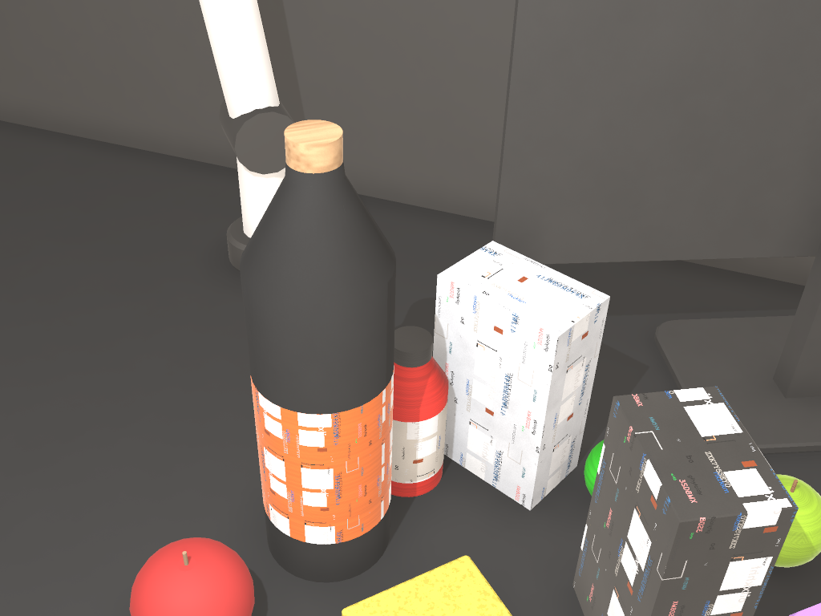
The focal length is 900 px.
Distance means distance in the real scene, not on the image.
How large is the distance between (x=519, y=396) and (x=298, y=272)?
8.45 inches

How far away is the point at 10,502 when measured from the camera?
2.161ft

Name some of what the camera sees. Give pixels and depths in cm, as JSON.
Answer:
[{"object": "bottle", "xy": [321, 363], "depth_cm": 49.6}]

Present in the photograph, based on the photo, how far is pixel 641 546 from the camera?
1.600ft

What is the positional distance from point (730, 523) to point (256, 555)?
1.078ft

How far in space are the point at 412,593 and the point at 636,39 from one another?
1.264ft

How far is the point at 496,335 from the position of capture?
608 millimetres

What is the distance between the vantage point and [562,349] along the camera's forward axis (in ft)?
1.912

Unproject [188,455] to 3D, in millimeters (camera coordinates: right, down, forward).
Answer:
(-173, 115, 702)

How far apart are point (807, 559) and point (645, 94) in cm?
33.3

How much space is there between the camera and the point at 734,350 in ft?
2.665

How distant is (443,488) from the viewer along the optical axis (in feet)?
2.238

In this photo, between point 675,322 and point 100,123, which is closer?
point 675,322

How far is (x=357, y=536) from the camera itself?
0.591 meters

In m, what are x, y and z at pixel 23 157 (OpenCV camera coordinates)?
(-0.471, -0.183, 1.095)

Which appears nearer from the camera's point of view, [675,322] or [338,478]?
[338,478]

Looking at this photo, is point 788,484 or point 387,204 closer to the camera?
point 788,484

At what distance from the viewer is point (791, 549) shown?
0.599 m
